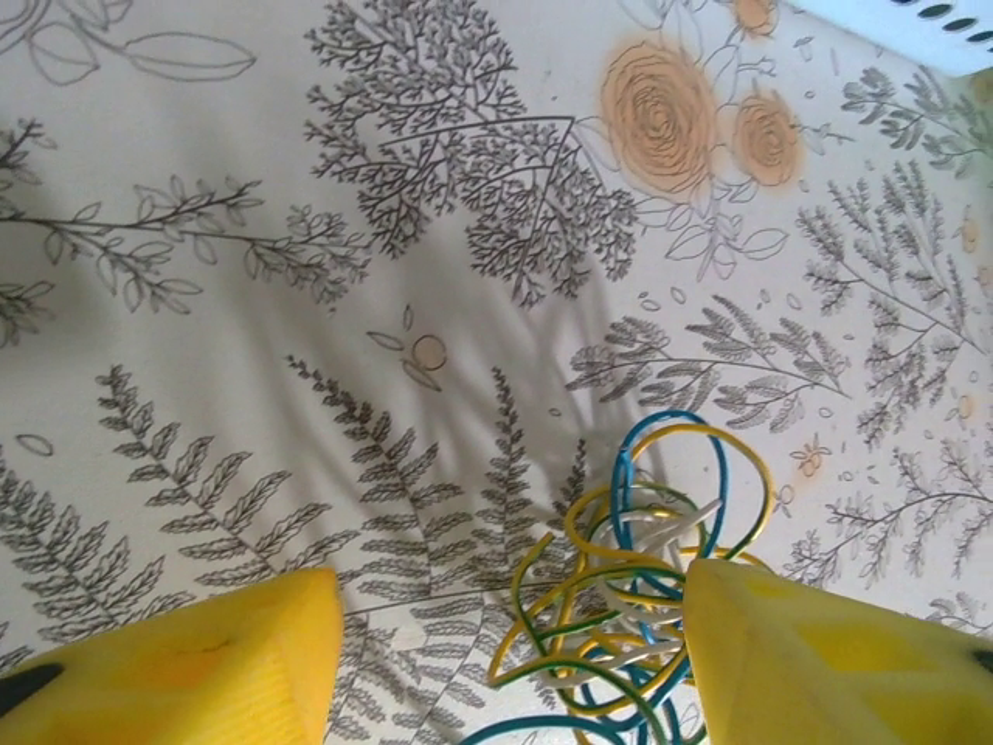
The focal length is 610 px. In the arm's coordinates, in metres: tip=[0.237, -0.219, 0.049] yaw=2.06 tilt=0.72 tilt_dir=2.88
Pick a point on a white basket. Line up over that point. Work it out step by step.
White basket: pixel (947, 34)
Where the gripper would land: (425, 550)
Error right in the picture: about 0.173 m
Error up in the picture: about 0.147 m
Picture right, in the arm's axes = (cos(yaw), sin(yaw)) = (cos(2.06), sin(2.06)) = (-0.470, 0.883)
Picture up, in the arm's axes = (-sin(yaw), cos(yaw)) = (-0.883, -0.470)
Move = error right * picture right + error up * picture up = 0.173 * (-0.470, 0.883) + 0.147 * (-0.883, -0.470) = (-0.211, 0.084) m
New position = tip + move = (0.237, -0.219) + (-0.211, 0.084) = (0.026, -0.135) m
Distance to move = sqrt((-0.211)^2 + 0.084^2) = 0.227 m
Lined up before moving (within 0.02 m)? 0.227 >= 0.02, so no
